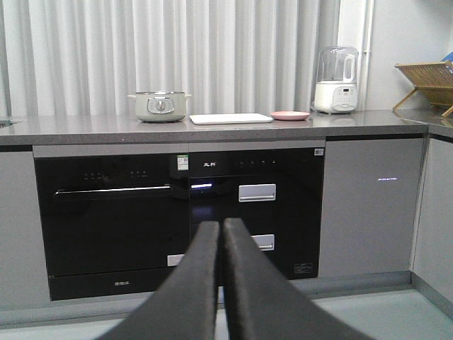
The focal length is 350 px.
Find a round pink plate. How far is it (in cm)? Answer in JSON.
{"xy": [280, 115], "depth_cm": 173.5}
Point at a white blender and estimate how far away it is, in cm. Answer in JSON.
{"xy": [335, 93], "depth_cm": 188.5}
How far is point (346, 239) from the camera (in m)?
1.625
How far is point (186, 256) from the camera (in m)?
0.089
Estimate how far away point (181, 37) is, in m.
1.927
